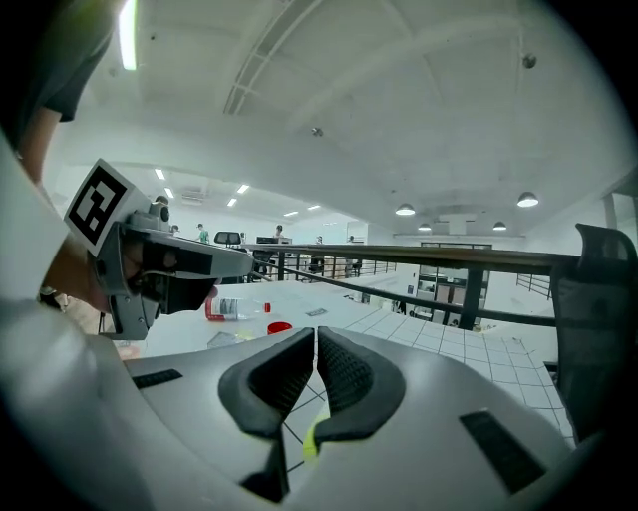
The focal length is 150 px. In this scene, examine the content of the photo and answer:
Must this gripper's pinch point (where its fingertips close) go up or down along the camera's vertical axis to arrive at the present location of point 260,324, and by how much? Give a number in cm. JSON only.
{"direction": "down", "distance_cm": 15.6}

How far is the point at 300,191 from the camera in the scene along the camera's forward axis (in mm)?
3309

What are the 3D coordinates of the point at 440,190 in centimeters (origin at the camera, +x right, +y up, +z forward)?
(408.5, 206.4, 391.3)

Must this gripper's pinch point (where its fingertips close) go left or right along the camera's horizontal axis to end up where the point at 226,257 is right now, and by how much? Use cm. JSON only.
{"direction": "left", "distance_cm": 8.1}

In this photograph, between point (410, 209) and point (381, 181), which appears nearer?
point (410, 209)

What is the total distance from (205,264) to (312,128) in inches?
146.31

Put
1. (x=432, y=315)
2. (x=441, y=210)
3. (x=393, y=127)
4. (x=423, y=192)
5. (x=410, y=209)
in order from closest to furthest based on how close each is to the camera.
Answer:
(x=393, y=127) → (x=410, y=209) → (x=423, y=192) → (x=441, y=210) → (x=432, y=315)

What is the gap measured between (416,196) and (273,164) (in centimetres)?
481.7

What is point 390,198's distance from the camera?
5148mm

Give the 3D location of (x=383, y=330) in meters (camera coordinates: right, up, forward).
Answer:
(0.201, -0.232, 0.397)

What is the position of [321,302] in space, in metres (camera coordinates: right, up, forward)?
(0.025, -0.215, 0.630)

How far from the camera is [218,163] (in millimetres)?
2130

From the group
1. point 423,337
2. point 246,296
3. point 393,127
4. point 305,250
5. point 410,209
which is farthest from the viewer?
point 410,209

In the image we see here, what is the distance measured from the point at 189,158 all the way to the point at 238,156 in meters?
0.862

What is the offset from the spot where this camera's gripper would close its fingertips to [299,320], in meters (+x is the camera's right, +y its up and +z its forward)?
(-0.044, -0.162, 0.345)

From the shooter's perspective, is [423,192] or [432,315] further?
[432,315]

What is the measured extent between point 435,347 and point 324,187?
3897mm

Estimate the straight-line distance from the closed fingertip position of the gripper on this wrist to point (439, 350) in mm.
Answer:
395

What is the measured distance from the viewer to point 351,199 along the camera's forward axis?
14.210ft

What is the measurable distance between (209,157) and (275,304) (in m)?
2.858

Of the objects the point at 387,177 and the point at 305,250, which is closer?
the point at 305,250

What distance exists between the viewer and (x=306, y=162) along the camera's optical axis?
319.9 cm

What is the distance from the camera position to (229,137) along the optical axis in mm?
2117

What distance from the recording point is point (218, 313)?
0.365 metres

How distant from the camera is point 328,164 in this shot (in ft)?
11.630

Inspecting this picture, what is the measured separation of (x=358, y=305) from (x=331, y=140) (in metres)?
3.727

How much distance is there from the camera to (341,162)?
3759 millimetres
